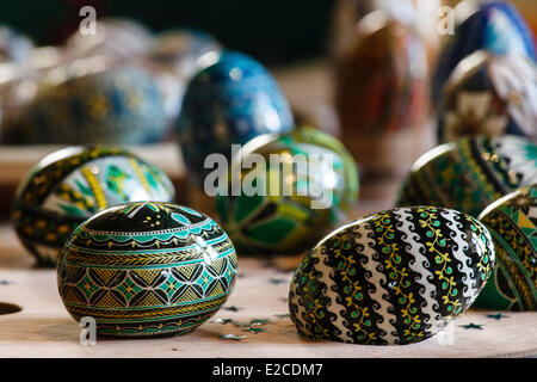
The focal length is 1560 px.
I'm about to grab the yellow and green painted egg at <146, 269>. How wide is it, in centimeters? approximately 4.7 centimetres
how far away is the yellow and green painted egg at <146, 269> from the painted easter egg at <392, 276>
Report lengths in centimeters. approximately 6.4 centimetres
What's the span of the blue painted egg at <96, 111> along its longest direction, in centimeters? approximately 6.6 centimetres
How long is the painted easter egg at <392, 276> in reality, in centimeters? approximately 5.5 centimetres
